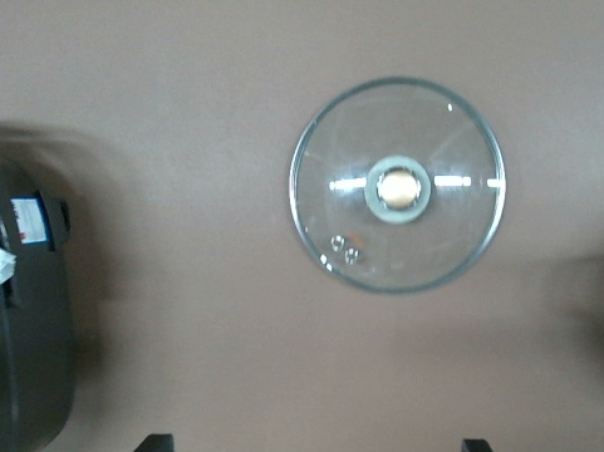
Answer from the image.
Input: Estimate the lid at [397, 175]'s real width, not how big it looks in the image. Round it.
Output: Roughly 24 cm
